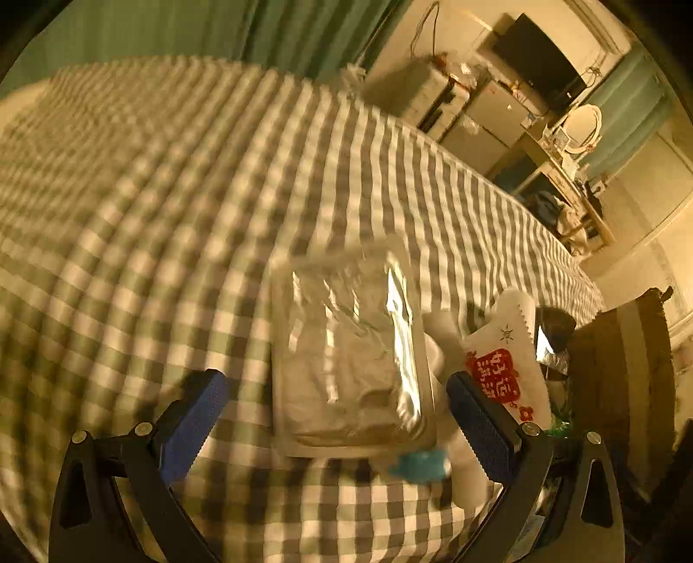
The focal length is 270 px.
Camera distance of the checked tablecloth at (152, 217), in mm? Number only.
114
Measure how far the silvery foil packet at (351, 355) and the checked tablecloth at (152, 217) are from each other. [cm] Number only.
12.4
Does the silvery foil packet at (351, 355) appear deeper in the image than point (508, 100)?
No.
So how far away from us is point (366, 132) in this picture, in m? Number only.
0.202
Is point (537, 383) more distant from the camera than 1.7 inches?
Yes.
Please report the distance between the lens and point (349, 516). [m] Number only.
0.098
